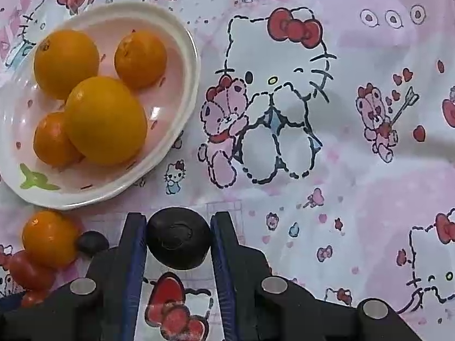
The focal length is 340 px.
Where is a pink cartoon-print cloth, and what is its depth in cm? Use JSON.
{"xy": [383, 114], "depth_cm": 19.4}
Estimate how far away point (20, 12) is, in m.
0.38
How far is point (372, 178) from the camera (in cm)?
18.0
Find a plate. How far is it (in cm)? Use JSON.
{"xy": [179, 37], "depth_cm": 26.2}
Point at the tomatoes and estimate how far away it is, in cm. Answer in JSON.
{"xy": [31, 269], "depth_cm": 21.3}
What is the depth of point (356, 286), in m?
0.15
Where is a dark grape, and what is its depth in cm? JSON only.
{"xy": [179, 237], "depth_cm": 11.2}
